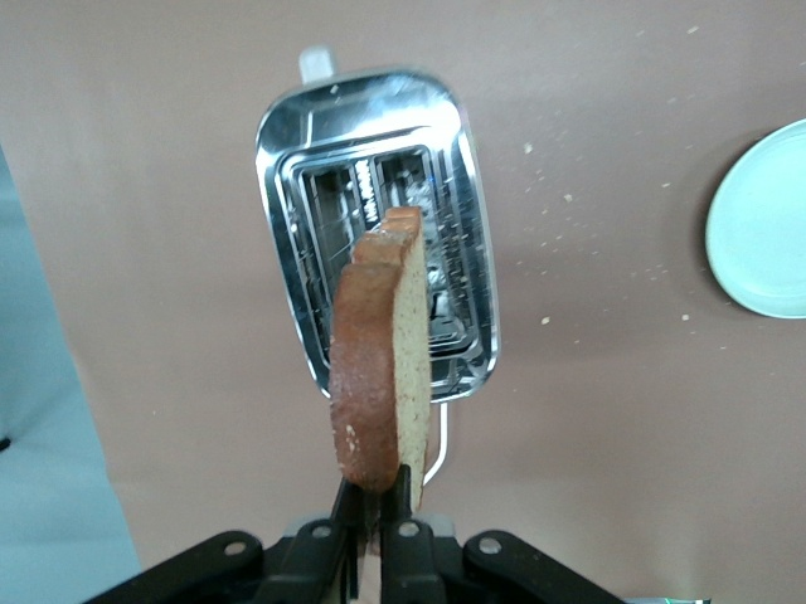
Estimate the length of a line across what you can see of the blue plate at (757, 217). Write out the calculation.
True size: about 16.5 cm
Edges: (755, 145), (755, 311)
Size in the image = 311 - 145 = 166 px
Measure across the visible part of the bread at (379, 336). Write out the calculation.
True size: about 8.2 cm
Edges: (379, 229), (379, 492)
Size in the image = 492 - 229 = 263 px
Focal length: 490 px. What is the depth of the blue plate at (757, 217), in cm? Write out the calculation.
Depth = focal length * true size / size in the image = 490 * 16.5 / 166 = 48.7 cm
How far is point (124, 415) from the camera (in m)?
0.61
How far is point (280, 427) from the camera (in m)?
0.60
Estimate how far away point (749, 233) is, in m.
0.49
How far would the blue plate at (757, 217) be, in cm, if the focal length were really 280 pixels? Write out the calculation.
Depth = focal length * true size / size in the image = 280 * 16.5 / 166 = 27.8 cm
